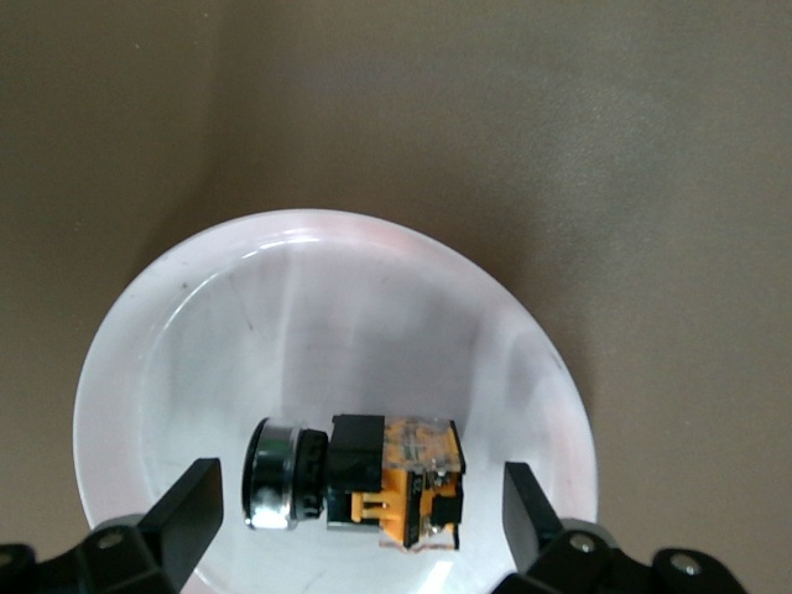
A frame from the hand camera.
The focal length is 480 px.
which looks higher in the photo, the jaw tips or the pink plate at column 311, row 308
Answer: the pink plate at column 311, row 308
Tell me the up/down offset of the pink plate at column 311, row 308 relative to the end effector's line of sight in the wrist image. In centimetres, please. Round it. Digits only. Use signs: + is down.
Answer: -6
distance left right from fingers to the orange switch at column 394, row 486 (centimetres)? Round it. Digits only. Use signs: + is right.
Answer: 1
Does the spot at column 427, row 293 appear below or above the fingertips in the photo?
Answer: above
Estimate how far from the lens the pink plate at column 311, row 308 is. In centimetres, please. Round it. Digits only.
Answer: 17
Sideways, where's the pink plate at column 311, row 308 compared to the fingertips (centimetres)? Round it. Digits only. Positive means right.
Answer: -2
